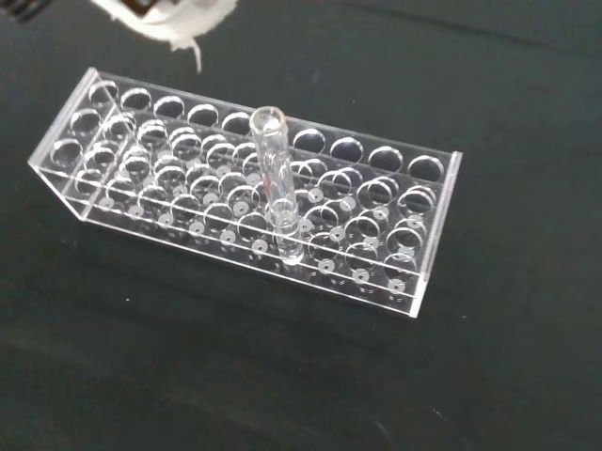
Input: camera to point <384, 103> distance pls
Tell me briefly.
Output: Point <384, 103> lies at roughly 17.5 inches from the camera.
Input: Tell me which of point <324, 214> and point <522, 64> sits nearer to the lens. Answer in a sentence.
Output: Of the two, point <324, 214> and point <522, 64>, the one nearest the camera is point <324, 214>.
Input: What depth would a depth sensor at the camera report for point <475, 392>? Answer in a sentence.
Output: Relative to the camera, point <475, 392> sits at a depth of 13.5 inches.
Input: distance camera point <409, 60>
Tell me briefly.
Output: The camera depth at point <409, 60> is 18.2 inches.
Input: Point <550, 380> or point <55, 48>, which one's closer? Answer in a sentence.
Output: Looking at point <55, 48> and point <550, 380>, the camera sits closer to point <550, 380>.
Input: what is distance between point <324, 214> and point <384, 103>
Tell me briefly.
Output: Point <324, 214> and point <384, 103> sit about 4.6 inches from each other.
